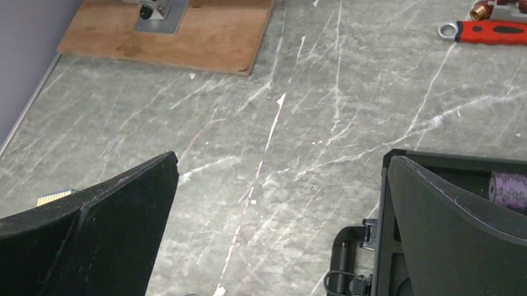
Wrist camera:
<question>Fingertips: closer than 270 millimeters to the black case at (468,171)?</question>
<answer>no</answer>
